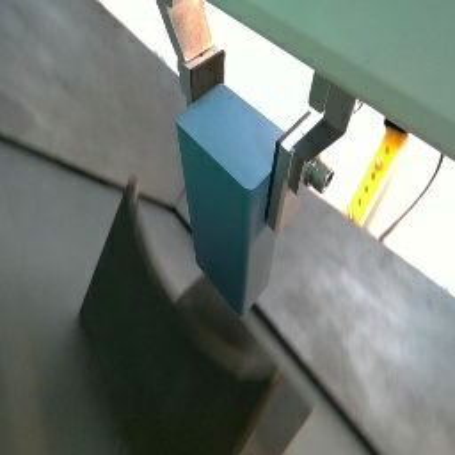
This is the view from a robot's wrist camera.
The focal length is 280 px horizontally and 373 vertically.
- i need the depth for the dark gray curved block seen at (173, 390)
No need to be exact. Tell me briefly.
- 12 centimeters.
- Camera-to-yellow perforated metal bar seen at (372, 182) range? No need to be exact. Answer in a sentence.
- Its depth is about 48 centimeters.
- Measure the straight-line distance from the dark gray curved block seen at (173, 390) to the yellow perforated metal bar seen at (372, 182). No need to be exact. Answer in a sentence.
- I'd say 47 centimeters.
